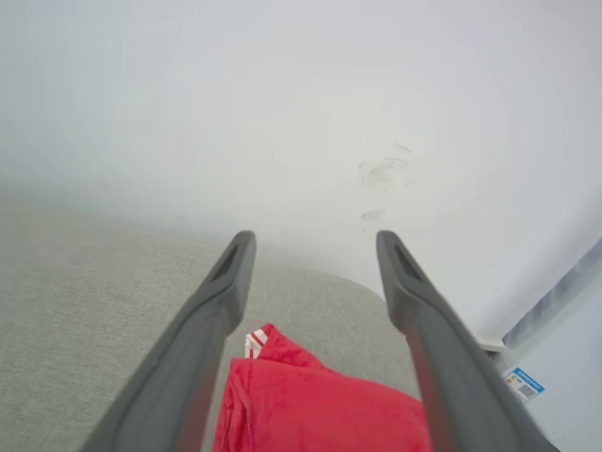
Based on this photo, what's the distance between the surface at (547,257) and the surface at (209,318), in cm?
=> 81.2 cm
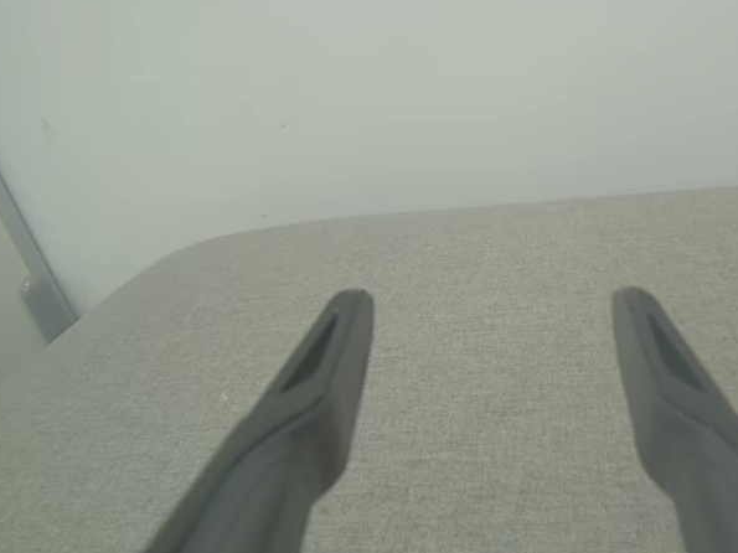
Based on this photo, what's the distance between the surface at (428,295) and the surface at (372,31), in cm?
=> 38.0 cm
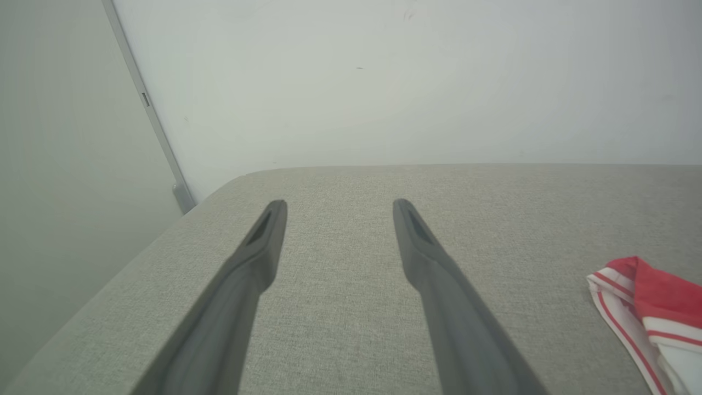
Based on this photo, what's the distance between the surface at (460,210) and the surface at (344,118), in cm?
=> 42.0 cm
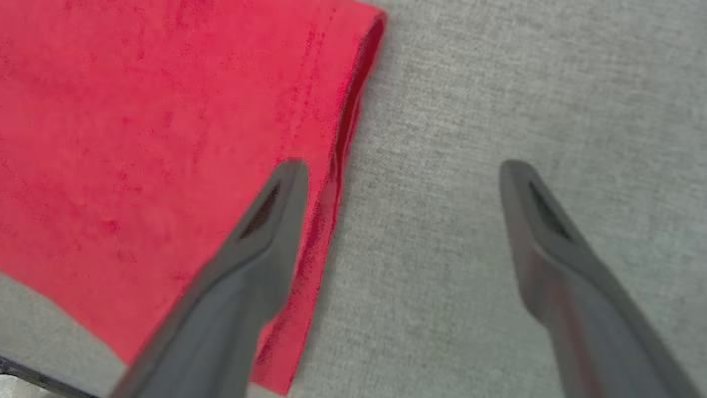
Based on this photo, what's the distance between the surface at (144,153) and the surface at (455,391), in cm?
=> 12.6 cm
